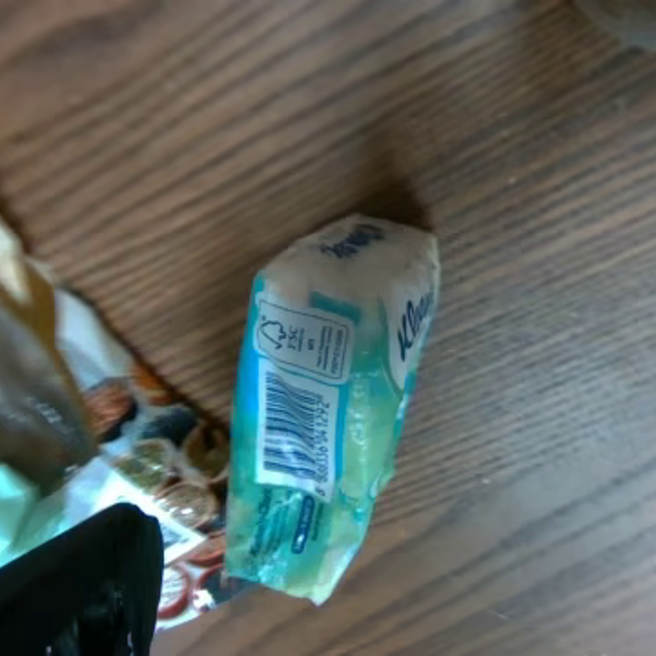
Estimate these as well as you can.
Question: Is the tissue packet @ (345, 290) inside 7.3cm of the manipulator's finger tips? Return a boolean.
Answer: true

